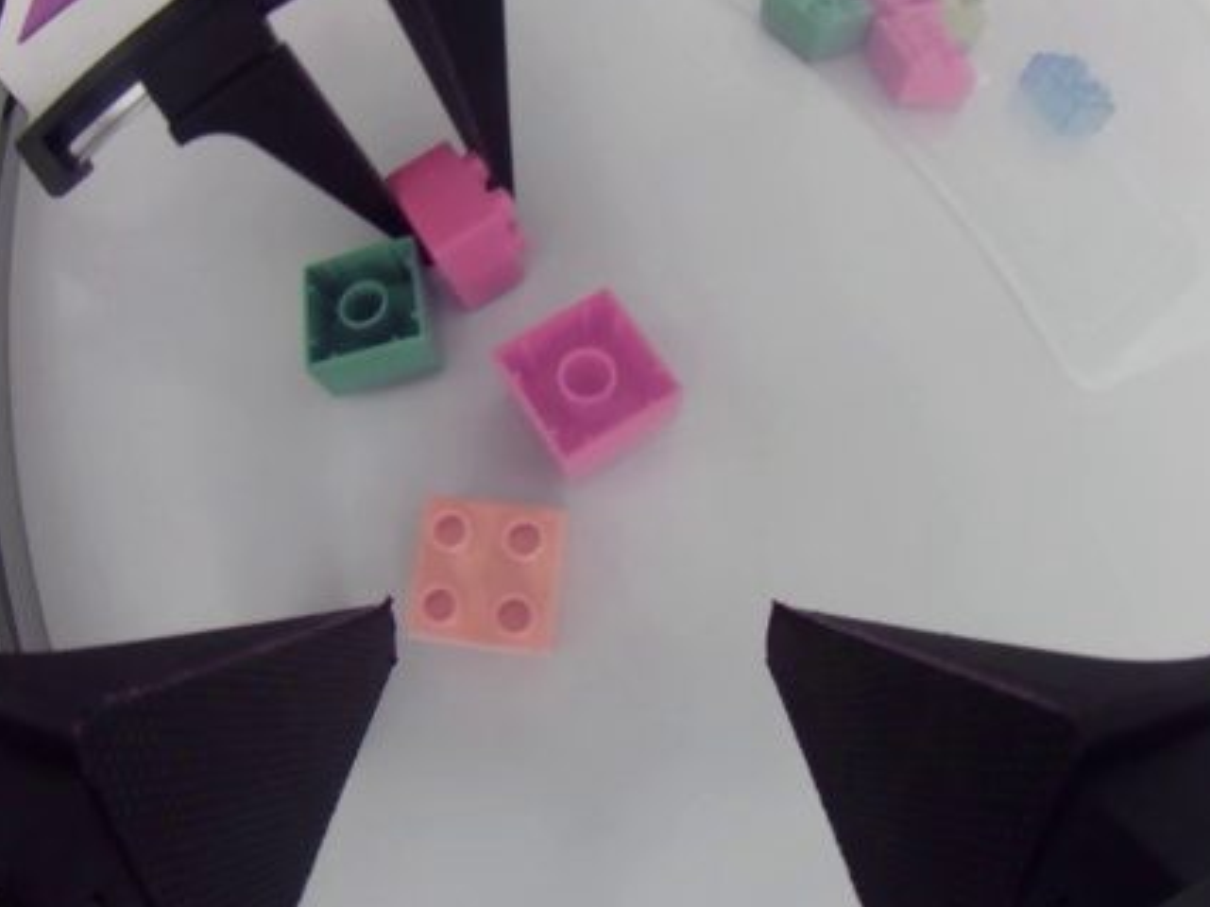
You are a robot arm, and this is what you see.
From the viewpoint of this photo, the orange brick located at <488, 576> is 13.4 cm away.
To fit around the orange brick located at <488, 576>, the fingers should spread 3.2 cm.
